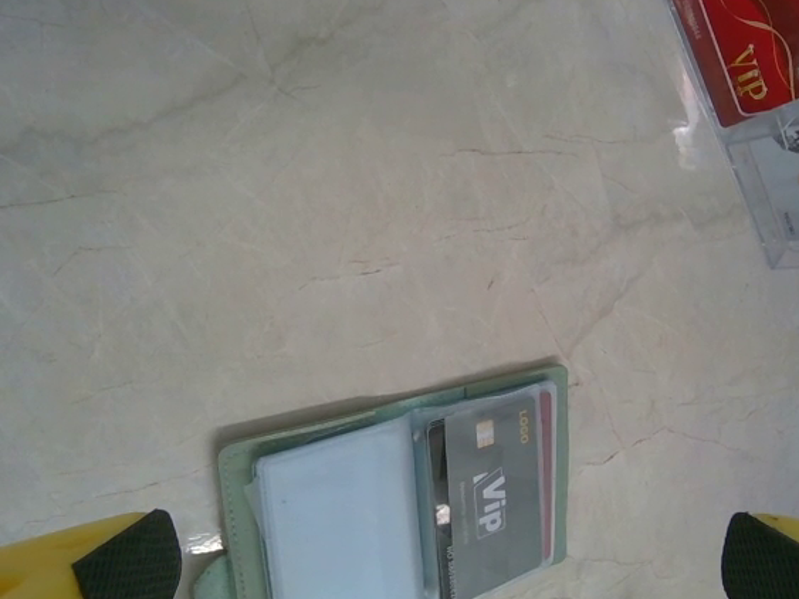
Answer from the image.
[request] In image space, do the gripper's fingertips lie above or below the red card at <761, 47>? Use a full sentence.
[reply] In the photo, the gripper's fingertips are below the red card at <761, 47>.
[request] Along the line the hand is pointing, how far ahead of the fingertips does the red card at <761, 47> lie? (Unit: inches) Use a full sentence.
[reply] Along the tool axis, the red card at <761, 47> sits beyond the tool tip by 9.3 inches.
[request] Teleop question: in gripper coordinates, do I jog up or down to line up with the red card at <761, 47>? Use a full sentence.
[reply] To aim directly at the red card at <761, 47>, the end effector must shift, in its own frame, up.
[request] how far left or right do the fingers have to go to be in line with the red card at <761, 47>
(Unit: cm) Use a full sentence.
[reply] To be in line with the red card at <761, 47>, the fingertips should slide 15.4 centimetres right.
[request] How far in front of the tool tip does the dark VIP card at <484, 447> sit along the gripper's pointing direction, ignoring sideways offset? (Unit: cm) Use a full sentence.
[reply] Counting only the direction the gripper points, the dark VIP card at <484, 447> is ahead of the jaw tips by 12.3 centimetres.
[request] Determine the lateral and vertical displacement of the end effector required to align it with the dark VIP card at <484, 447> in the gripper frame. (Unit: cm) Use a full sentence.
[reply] Aligning the claw with the dark VIP card at <484, 447> in the gripper frame takes 1.6 centimetres right and 7.5 centimetres down.
